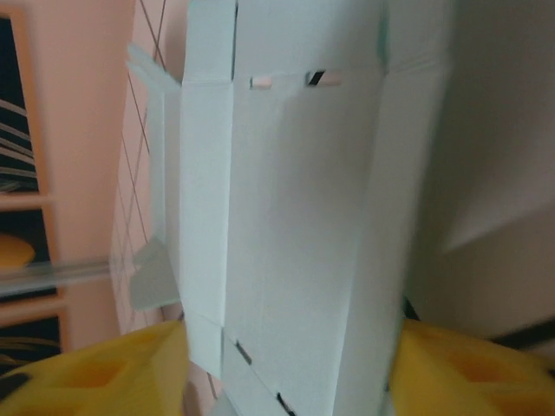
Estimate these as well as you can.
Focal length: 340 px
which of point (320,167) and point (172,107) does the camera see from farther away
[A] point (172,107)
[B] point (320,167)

[A] point (172,107)

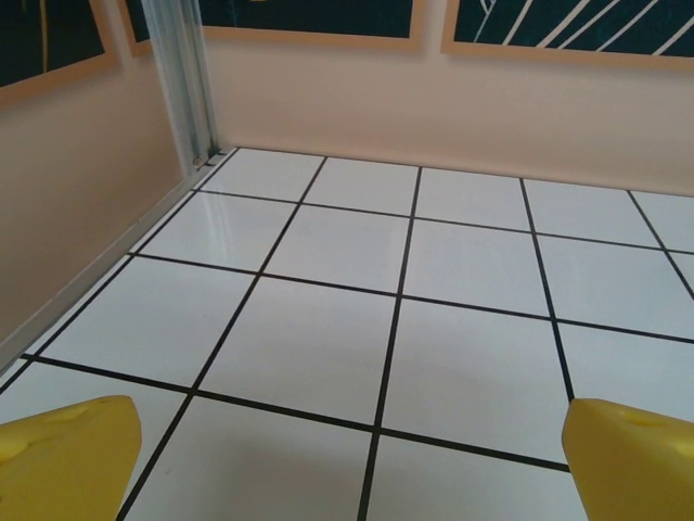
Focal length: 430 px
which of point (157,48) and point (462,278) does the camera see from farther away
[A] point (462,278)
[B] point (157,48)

[B] point (157,48)

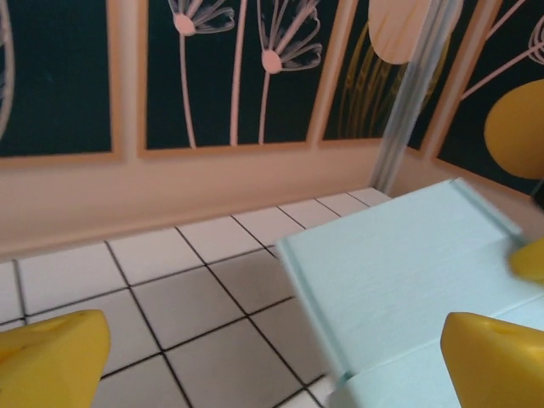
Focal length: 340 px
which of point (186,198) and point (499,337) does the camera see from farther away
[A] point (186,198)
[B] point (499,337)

[A] point (186,198)

